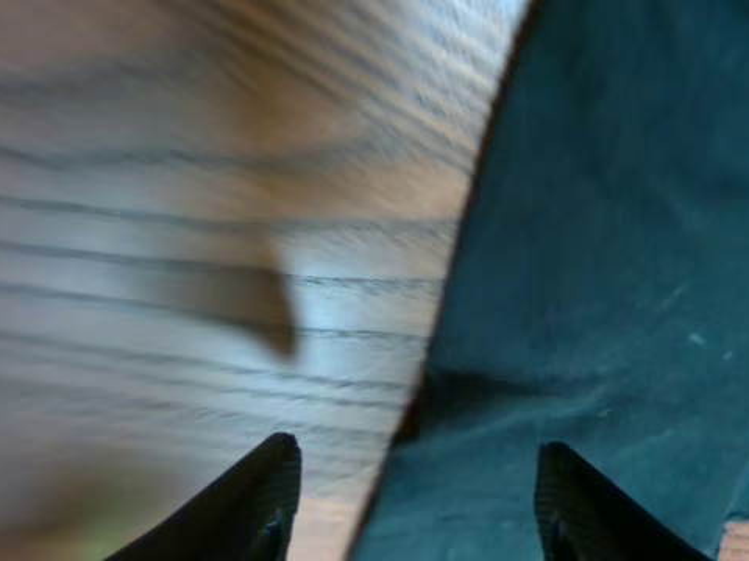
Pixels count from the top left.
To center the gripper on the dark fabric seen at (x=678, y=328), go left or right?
right

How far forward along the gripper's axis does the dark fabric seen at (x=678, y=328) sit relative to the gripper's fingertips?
33 millimetres

